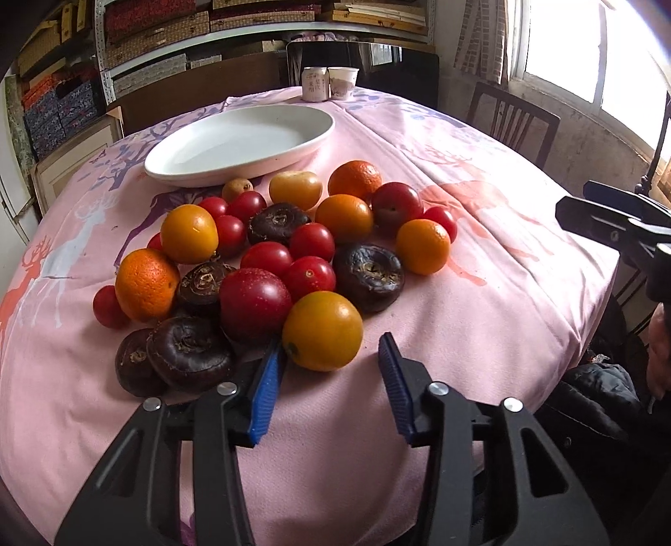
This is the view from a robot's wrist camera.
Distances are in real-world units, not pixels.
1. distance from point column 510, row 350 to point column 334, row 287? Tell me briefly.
Approximately 108 mm.
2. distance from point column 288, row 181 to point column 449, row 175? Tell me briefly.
Approximately 193 mm.
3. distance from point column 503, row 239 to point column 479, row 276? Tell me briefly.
Approximately 63 mm.
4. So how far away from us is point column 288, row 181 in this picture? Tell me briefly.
191 mm.
